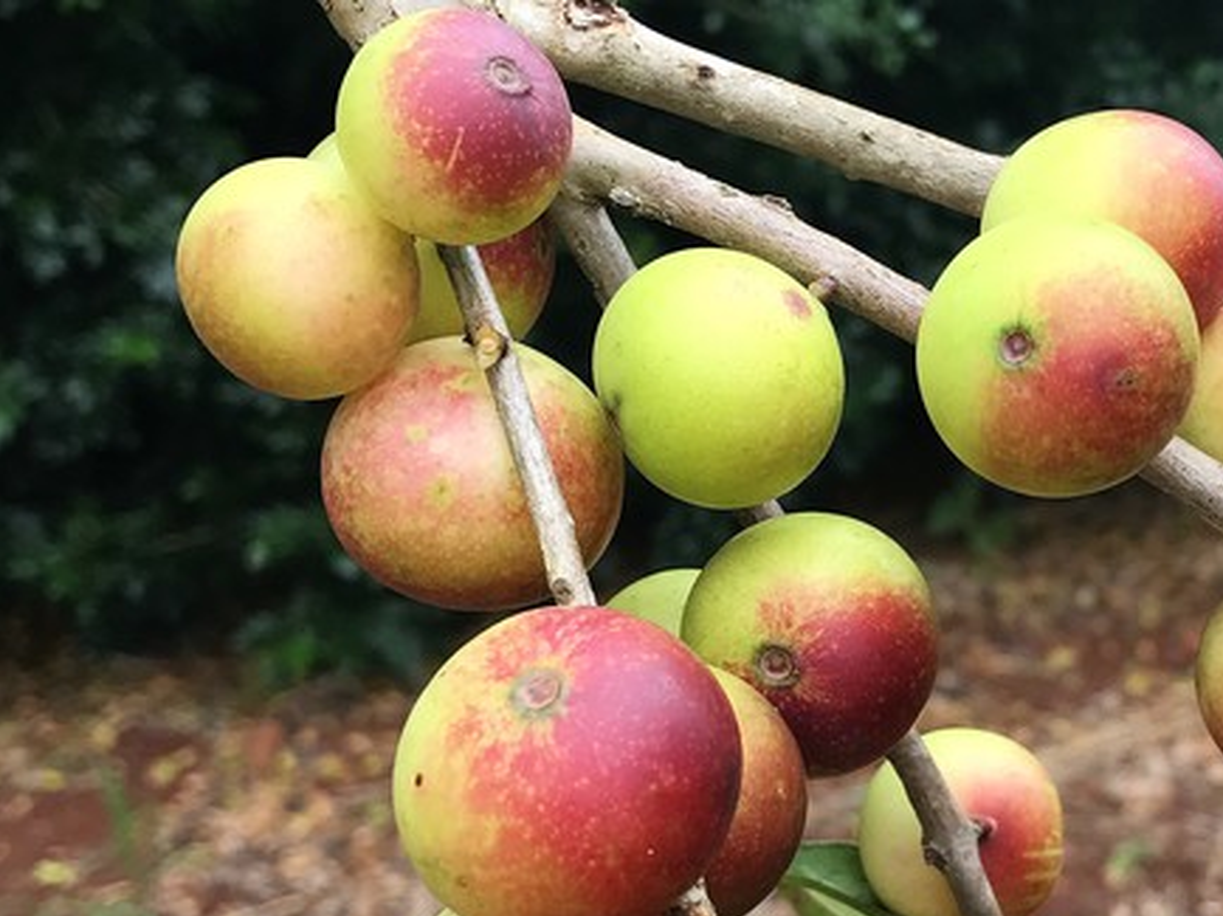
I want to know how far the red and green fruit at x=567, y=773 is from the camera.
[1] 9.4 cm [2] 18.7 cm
2
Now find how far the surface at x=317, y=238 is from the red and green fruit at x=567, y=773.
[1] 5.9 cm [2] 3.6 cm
1
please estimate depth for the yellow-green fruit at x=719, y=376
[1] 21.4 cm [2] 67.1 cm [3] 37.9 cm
1
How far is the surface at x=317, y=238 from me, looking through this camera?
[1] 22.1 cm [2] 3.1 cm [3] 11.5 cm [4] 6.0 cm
1
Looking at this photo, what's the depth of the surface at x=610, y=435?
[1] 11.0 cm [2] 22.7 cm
2
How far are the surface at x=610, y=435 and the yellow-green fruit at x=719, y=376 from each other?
1.6 cm
